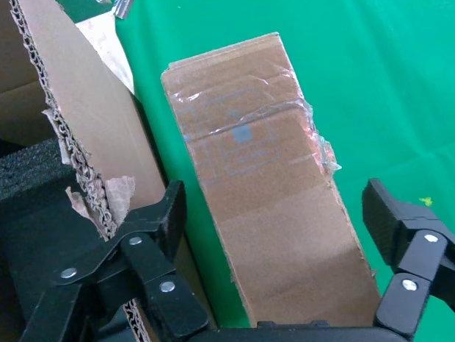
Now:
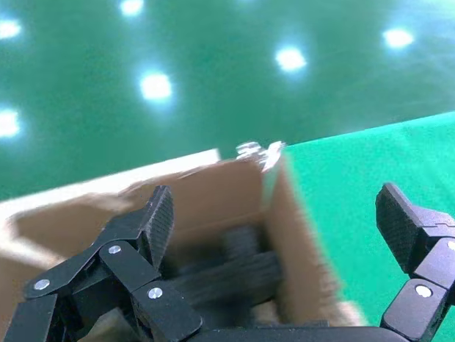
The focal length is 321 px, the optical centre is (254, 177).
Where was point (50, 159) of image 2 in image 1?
out of view
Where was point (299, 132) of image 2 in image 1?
out of view
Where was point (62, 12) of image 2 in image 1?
out of view
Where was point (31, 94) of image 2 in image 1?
out of view
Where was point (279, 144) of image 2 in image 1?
out of view
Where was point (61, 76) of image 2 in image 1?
out of view
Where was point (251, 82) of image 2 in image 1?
out of view
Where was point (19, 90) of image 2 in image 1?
out of view
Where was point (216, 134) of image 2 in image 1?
out of view
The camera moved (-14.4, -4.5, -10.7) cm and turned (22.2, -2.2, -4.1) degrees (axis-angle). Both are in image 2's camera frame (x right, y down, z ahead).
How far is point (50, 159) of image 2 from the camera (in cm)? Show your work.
In image 1: out of view, so can't triangulate
Depth by eye ≈ 49.5 cm
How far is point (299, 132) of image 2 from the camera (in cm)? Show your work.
In image 1: out of view, so can't triangulate
Depth by eye ≈ 54.1 cm
